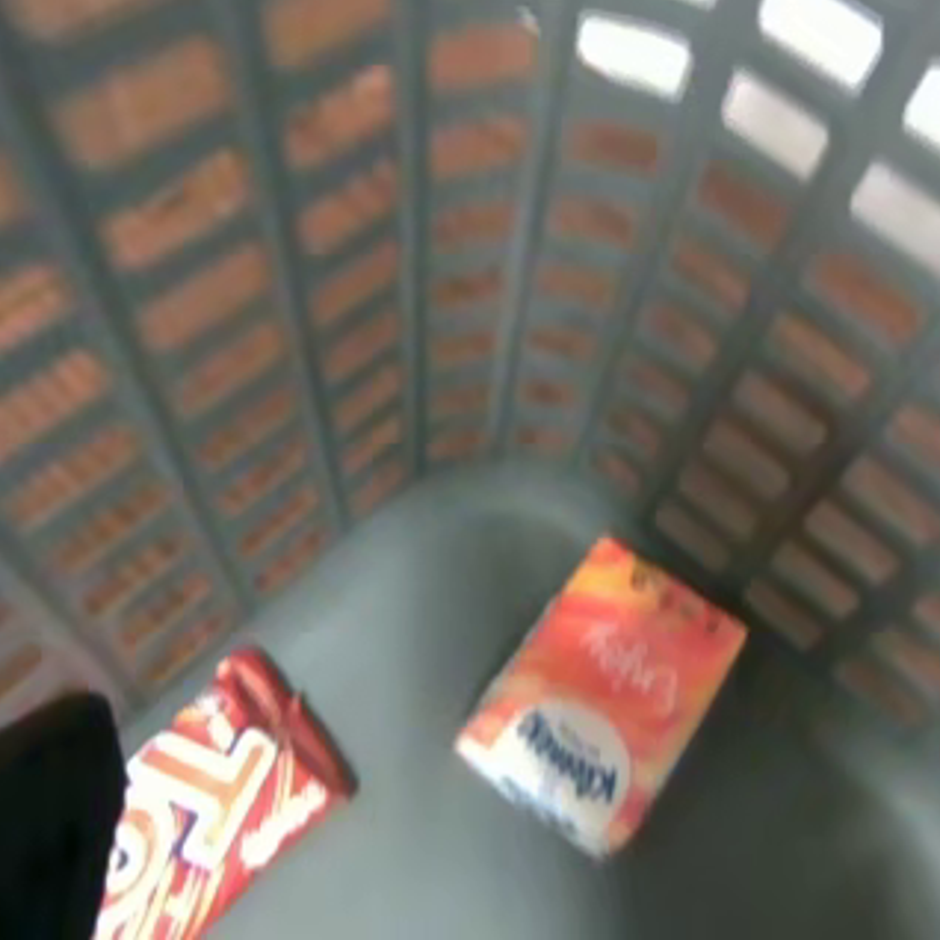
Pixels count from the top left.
What distance separates the orange pack at (x=601, y=690) from the camera?
[1] 192 mm
[2] 274 mm
Answer: [2]
What distance separates the red pack at (x=223, y=781) from the camera?
[1] 60 mm
[2] 124 mm
[3] 258 mm
Answer: [3]
How wide do my fingers need to spread to hold the orange pack at (x=601, y=690)?
[1] 55 mm
[2] 119 mm
Answer: [1]
